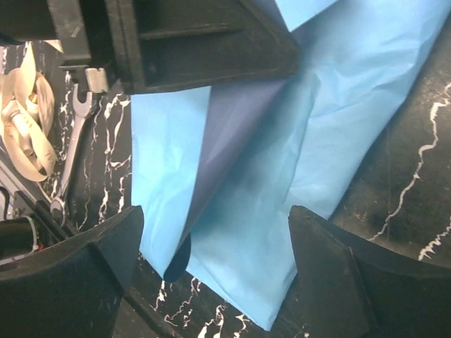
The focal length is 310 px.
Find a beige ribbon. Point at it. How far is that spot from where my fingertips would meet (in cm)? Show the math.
Where the fingertips would meet: at (203, 208), depth ~ 14.9 cm
Beige ribbon: at (25, 100), depth ~ 45.0 cm
Ahead = object depth - fingertip depth = 45.0 - 14.9 = 30.1 cm
Right of the fingertips ~ -28.2 cm
Down from the fingertips ~ -12.4 cm
Straight-line distance = sqrt(ahead**2 + right**2 + down**2) = sqrt(30.1**2 + (-28.2)**2 + (-12.4)**2) = 43.1 cm
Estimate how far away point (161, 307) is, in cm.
33.6
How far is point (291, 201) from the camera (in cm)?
21.9
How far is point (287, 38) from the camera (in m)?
0.145
